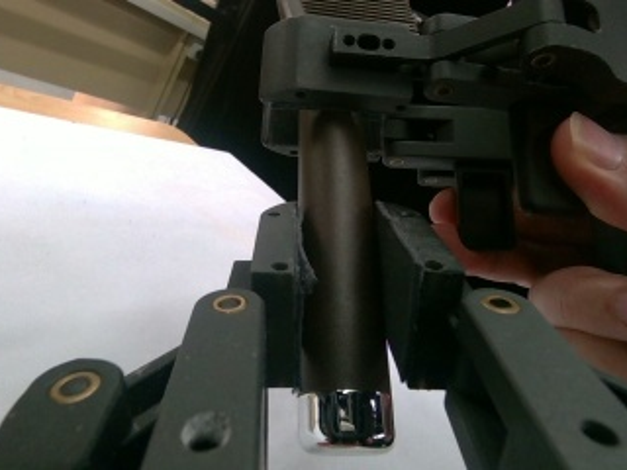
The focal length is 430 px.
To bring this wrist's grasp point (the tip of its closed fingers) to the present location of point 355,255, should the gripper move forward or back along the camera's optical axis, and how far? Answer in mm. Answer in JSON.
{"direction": "back", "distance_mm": 24}

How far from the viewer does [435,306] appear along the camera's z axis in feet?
0.24

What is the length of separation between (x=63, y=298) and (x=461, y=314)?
0.601ft

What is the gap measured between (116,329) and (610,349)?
0.602ft

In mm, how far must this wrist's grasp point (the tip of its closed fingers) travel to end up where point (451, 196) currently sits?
69

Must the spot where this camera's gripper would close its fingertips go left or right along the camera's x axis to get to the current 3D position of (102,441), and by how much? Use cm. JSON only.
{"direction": "left", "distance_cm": 3.0}

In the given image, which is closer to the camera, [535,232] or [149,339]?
[535,232]

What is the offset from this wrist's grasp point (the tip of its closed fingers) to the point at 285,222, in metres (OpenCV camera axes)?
(-0.011, -0.005, -0.020)

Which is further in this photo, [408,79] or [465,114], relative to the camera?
[465,114]

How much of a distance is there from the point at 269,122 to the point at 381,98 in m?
0.05

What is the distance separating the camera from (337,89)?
9.8 cm

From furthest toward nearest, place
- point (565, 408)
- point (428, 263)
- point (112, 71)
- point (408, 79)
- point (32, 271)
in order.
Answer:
1. point (112, 71)
2. point (32, 271)
3. point (408, 79)
4. point (428, 263)
5. point (565, 408)

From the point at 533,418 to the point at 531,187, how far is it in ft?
0.24

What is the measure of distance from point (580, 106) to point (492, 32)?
0.03 meters

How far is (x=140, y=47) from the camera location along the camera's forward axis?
1.50 metres

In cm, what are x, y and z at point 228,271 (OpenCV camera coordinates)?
(-5.8, 2.4, 28.6)

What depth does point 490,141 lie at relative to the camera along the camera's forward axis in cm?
14.7

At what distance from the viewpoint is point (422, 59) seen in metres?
0.10

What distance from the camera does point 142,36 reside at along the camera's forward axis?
57.82 inches

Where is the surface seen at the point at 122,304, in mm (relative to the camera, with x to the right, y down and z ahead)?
(-95, 34, 206)

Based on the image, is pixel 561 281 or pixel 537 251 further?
pixel 537 251

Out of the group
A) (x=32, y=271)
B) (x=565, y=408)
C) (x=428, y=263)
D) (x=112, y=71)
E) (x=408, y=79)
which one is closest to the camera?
(x=565, y=408)

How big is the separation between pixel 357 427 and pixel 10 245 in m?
0.20

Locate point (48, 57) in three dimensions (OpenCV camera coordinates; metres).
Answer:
(-0.866, -0.579, 1.339)

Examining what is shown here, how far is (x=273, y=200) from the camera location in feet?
1.47

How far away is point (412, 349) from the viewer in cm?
7.5

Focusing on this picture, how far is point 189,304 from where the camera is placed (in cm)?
23.4
